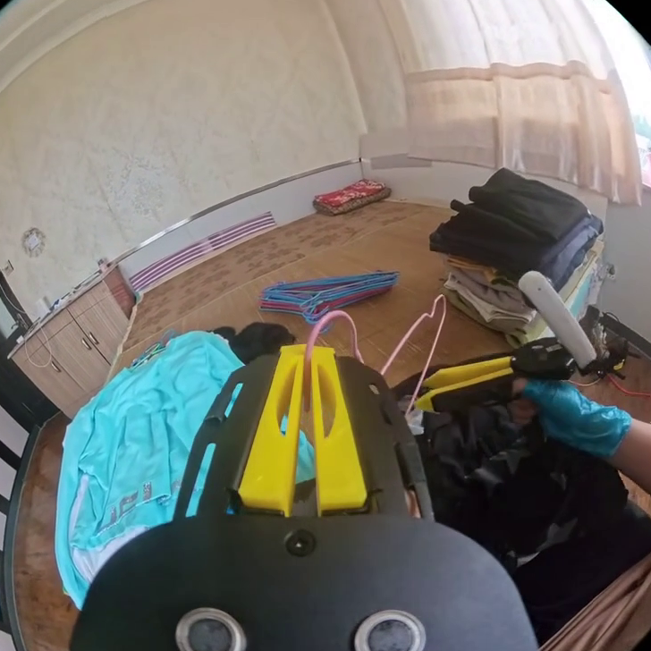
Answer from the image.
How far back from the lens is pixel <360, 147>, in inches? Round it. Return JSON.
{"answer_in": 89}
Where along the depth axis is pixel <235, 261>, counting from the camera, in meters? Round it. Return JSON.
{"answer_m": 1.70}
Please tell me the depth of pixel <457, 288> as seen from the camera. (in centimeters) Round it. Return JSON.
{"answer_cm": 70}
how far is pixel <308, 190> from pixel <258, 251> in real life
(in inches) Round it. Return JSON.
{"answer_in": 37}
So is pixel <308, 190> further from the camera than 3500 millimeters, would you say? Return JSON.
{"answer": false}
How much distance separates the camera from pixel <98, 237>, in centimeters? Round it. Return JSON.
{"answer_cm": 152}
